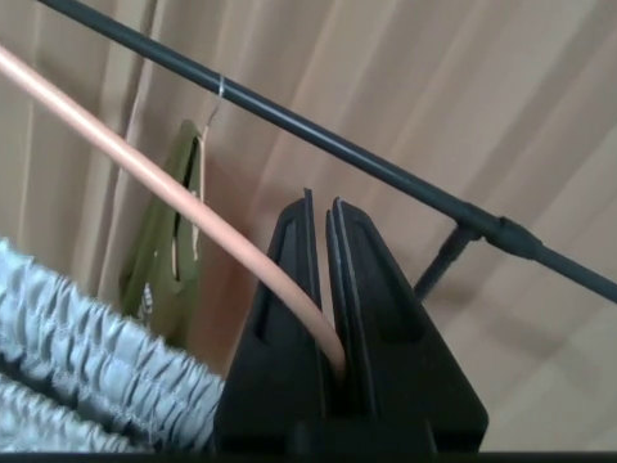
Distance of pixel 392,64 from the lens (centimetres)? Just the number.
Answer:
56.5
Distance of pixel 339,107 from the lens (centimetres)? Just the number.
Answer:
60.8
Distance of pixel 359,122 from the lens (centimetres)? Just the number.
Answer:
61.8
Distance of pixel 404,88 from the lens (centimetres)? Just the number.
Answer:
57.9
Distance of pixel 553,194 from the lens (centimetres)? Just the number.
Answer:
63.8
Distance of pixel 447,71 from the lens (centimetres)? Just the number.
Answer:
56.0
